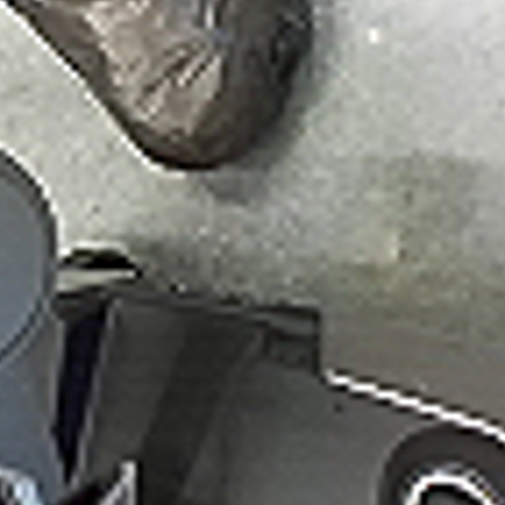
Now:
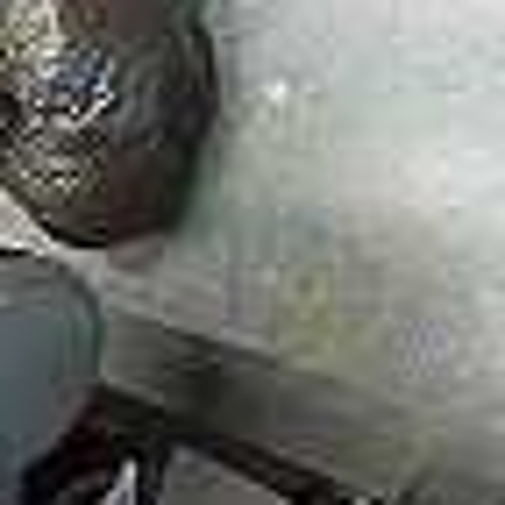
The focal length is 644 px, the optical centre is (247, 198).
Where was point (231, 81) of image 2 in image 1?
[329, 33]
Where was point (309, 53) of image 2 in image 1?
[400, 1]
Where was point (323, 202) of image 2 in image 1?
[420, 123]
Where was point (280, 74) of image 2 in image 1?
[375, 22]
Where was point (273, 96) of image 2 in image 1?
[370, 40]
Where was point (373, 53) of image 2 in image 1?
out of view
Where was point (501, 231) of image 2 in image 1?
out of view
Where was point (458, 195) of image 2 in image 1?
out of view
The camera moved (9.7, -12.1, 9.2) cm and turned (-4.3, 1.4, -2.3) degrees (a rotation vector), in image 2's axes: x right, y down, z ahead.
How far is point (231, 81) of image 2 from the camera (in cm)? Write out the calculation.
Same point in image 1: (329, 33)
Lens distortion: small
Corrected for the turn = (329, 33) rotated by (4.3, -1.4, 2.3) degrees = (322, -16)
Disparity in y = -16 - 81 = -97 px
Pixels from centre = -16 - 198 = -214 px
Depth = (focal length * move down - pixels from centre * move ahead) / disparity = (644 * (-12.1) - (-214) * 9.2) / (-97) = (-7792.4 - (-1968.8)) / (-97) = -5823.6 / (-97) = 60.0 cm
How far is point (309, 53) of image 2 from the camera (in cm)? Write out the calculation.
Same point in image 1: (400, 1)
Lens distortion: small
Corrected for the turn = (400, 1) rotated by (4.3, -1.4, 2.3) degrees = (396, -46)
Disparity in y = -46 - 53 = -99 px
Pixels from centre = -46 - 198 = -244 px
Depth = (focal length * move down - pixels from centre * move ahead) / disparity = (644 * (-12.1) - (-244) * 9.2) / (-99) = (-7792.4 - (-2244.8)) / (-99) = -5547.6 / (-99) = 56.0 cm
